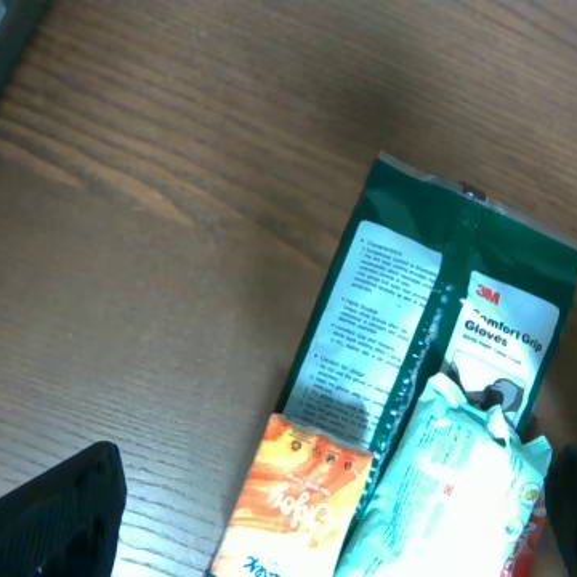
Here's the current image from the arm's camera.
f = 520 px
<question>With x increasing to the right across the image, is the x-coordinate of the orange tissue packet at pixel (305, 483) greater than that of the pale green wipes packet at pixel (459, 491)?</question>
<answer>No</answer>
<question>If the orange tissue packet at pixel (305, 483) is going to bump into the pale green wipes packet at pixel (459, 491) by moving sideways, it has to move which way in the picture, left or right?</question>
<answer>Right</answer>
